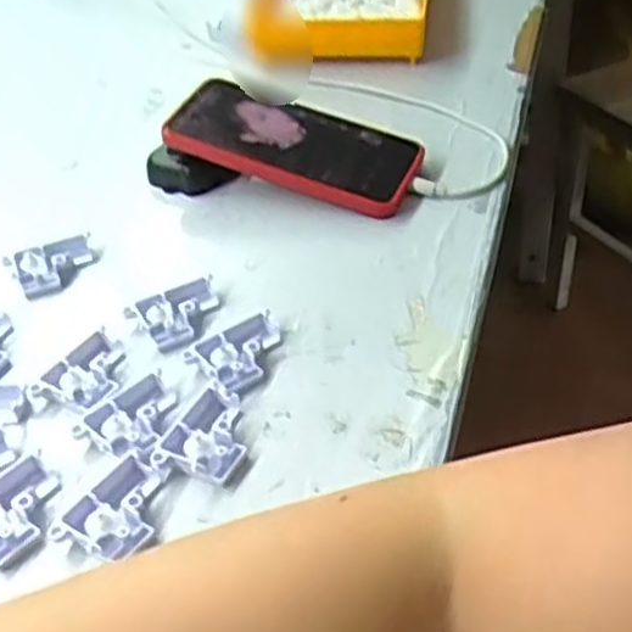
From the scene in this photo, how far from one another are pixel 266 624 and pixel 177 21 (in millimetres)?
653

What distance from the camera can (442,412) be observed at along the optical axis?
41.3 cm

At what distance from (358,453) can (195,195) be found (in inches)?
9.68

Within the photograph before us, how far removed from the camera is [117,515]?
1.211ft

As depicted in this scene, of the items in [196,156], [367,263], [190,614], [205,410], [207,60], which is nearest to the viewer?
[190,614]

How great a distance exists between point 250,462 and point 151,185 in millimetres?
252

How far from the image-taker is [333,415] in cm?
41.7

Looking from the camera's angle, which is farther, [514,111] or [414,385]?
[514,111]

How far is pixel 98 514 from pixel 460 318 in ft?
0.702

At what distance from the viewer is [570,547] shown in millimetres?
214

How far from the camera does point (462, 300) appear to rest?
481 millimetres

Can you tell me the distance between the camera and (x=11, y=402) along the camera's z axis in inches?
17.24

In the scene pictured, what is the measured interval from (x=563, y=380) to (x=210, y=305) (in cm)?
118.5

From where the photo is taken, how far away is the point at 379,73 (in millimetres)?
675

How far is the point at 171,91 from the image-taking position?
2.291 feet

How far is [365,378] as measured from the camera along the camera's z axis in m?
0.434

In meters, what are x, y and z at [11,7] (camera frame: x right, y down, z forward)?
(-0.302, -0.306, 0.879)

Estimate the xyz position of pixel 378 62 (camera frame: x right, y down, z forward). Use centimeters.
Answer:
(4.9, -20.0, 68.9)

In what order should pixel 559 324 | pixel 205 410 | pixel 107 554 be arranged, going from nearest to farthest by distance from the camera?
1. pixel 107 554
2. pixel 205 410
3. pixel 559 324

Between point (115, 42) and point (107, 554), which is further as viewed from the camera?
point (115, 42)

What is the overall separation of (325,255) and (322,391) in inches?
4.34

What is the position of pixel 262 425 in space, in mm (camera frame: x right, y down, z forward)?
(-25, 52, 416)

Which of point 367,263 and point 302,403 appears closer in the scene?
point 302,403
